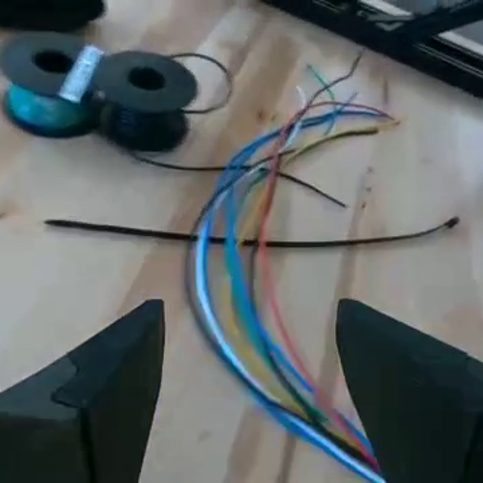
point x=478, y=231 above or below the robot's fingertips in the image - above
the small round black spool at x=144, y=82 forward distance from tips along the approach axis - 21.7 centimeters
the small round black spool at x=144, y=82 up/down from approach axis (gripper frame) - up: 5.9 centimeters
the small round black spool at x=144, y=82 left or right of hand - left
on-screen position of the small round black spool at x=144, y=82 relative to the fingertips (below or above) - above
